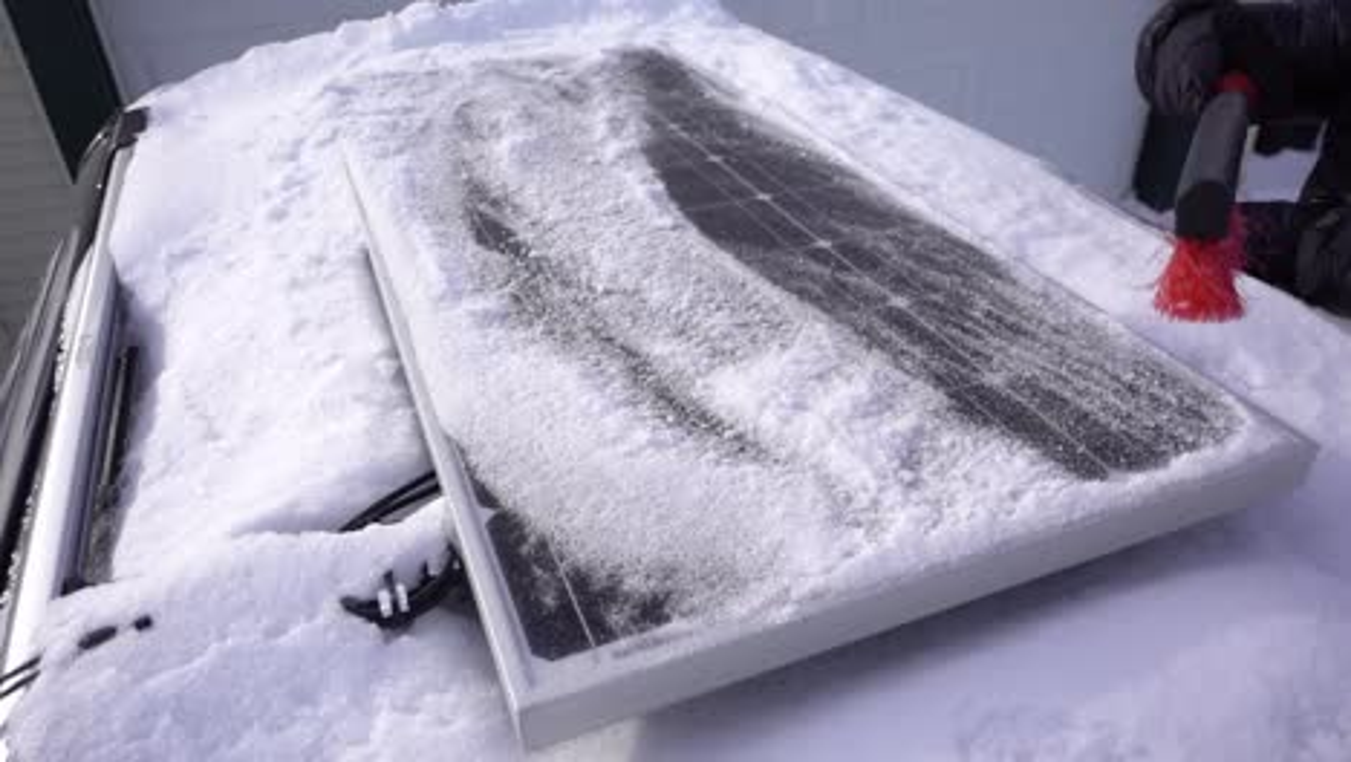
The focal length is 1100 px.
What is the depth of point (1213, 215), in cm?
88.1
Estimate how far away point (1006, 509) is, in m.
0.699
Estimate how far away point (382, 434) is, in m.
0.877
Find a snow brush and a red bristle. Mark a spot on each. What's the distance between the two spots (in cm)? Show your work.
Snow brush: pixel (1210, 215), depth ≈ 88.2 cm
Red bristle: pixel (1205, 278), depth ≈ 95.6 cm
Gap in the image plane ≈ 5.4 cm
Depth gap = 95.6 − 88.2 = 7.4 cm
Straight-line distance = √(gap in the image plane² + depth gap²) = √(5.4² + 7.4²) = 9.2 cm
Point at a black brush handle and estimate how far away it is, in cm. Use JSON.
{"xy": [1213, 168], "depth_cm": 88.1}
